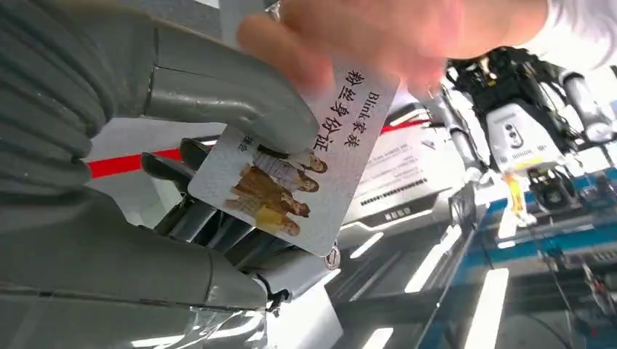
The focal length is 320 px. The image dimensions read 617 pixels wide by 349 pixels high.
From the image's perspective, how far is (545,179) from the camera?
1.630 m

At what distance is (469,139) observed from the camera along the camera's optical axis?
5.981 ft

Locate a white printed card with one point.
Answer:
(292, 182)

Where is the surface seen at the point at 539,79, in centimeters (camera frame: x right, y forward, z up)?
(115.6, 156.1, 48.7)

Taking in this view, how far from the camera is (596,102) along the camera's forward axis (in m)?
1.388

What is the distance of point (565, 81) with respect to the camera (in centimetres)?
144.0

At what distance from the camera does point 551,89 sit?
153.1cm

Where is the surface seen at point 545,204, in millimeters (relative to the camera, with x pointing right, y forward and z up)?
(1275, 1680, -151)

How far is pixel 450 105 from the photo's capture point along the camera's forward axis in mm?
1838

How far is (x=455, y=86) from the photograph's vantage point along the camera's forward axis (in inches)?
69.08

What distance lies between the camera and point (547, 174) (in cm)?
160.9

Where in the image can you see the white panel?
(396,175)
